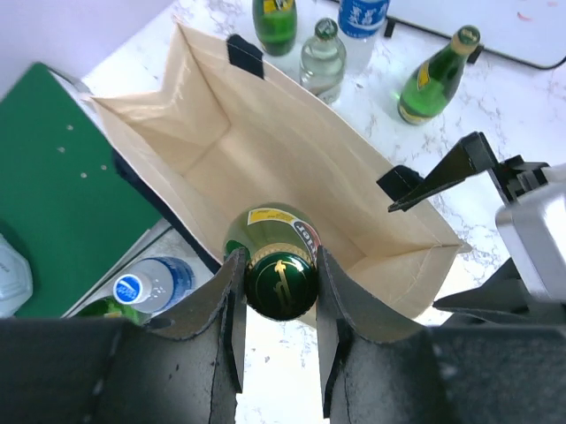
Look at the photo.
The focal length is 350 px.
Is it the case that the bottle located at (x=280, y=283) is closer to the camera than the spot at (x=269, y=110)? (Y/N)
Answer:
Y
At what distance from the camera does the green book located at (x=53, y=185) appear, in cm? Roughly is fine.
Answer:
51cm
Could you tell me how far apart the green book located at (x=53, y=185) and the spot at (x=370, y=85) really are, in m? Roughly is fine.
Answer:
0.52m
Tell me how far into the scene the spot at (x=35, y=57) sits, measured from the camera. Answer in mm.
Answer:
516mm
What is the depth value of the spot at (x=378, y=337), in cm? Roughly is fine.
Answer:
6cm
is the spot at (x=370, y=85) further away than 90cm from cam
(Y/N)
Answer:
N
